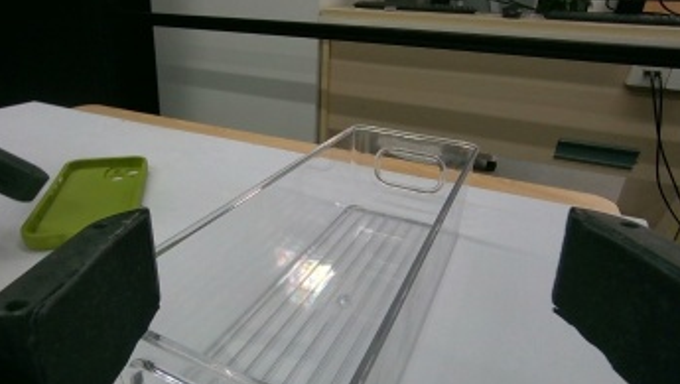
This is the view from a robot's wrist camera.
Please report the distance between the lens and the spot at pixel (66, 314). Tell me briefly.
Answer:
The spot at pixel (66, 314) has a depth from the camera of 0.2 ft.
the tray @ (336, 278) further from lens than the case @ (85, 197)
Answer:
no
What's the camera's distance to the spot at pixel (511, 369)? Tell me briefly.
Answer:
Along the camera's viewing axis, the spot at pixel (511, 369) is 0.7 ft out.
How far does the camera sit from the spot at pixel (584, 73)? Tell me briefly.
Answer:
The camera sees the spot at pixel (584, 73) at a depth of 4.2 ft.
